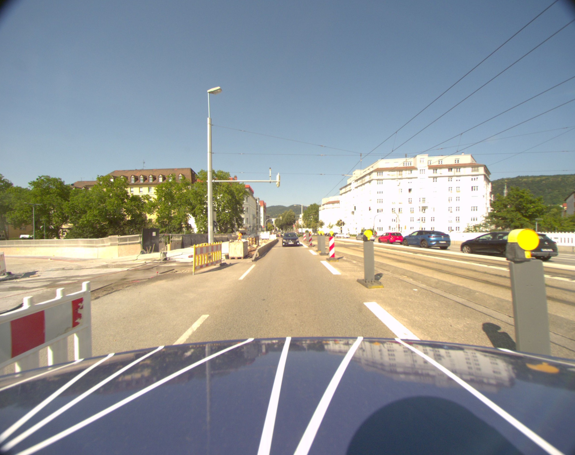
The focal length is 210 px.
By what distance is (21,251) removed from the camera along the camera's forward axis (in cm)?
2285

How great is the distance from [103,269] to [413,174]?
70.7 meters

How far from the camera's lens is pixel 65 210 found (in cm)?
4801

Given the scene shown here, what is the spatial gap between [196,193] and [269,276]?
4187cm

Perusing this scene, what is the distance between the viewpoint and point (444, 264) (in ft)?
28.8

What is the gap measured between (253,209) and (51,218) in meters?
51.0

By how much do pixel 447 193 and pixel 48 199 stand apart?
102 m

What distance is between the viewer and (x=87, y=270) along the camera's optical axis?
11.1 m

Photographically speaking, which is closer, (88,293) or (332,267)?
(88,293)

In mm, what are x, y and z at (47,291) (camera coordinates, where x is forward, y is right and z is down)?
(7283, -8202, 2184)

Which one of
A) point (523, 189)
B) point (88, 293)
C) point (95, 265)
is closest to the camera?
point (88, 293)

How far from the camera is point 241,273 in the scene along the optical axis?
8576 millimetres

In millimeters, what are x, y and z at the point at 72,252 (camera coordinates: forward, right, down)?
(20466, -20637, 2378)

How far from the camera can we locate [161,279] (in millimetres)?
7793

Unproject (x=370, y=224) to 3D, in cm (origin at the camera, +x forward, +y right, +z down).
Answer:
(6603, 2608, -91)

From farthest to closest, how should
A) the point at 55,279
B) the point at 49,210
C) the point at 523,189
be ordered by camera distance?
the point at 49,210, the point at 523,189, the point at 55,279

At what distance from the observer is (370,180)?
65.6 meters

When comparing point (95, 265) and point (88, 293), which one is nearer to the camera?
point (88, 293)

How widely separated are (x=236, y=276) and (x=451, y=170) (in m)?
73.1

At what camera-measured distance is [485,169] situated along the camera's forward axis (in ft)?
193

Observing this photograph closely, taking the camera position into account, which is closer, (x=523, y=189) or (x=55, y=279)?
(x=55, y=279)

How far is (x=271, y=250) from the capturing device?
1876 cm

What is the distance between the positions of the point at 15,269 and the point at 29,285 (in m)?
8.02
